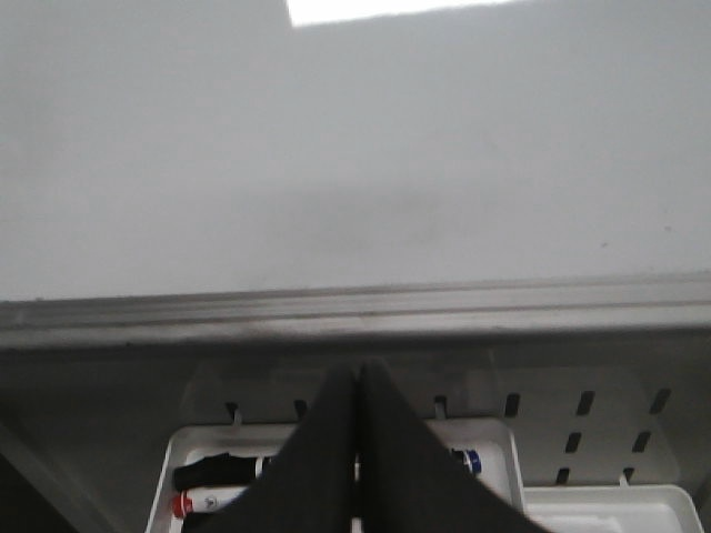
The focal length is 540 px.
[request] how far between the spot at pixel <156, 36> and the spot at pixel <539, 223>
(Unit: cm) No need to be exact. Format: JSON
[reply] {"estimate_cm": 16}
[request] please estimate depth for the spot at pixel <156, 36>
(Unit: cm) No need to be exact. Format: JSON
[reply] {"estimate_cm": 21}
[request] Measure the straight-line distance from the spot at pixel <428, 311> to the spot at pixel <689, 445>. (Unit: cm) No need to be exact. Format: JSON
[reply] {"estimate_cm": 23}
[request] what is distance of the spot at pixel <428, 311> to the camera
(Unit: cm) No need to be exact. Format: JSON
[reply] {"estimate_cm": 19}
